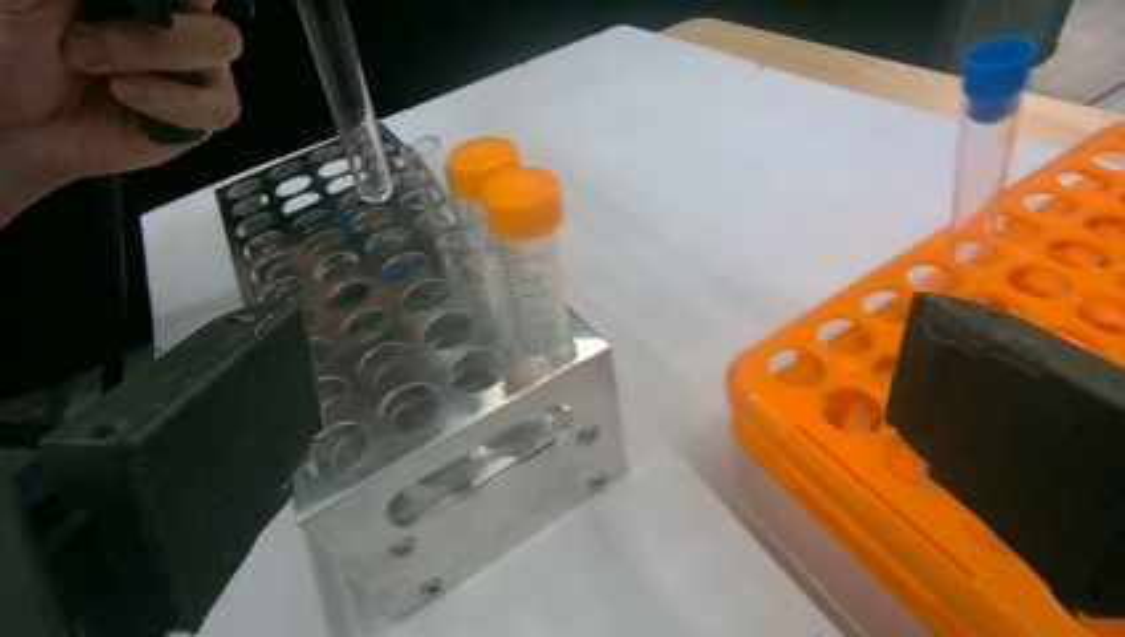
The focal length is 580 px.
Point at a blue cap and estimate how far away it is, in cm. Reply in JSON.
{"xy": [1001, 57], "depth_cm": 16.1}
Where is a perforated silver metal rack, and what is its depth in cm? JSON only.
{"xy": [463, 447], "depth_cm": 17.0}
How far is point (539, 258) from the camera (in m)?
0.159
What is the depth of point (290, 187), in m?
0.301
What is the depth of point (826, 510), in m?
0.182
